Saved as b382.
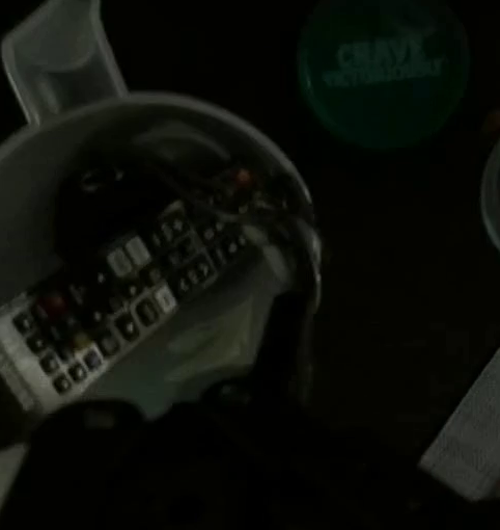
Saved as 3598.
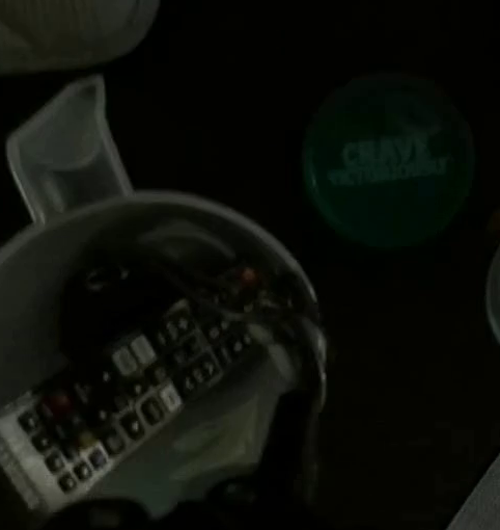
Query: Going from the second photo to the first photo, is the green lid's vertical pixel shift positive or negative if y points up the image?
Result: Positive
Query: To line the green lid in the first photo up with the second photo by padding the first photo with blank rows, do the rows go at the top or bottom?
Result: Top
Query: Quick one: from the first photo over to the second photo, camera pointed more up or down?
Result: Up
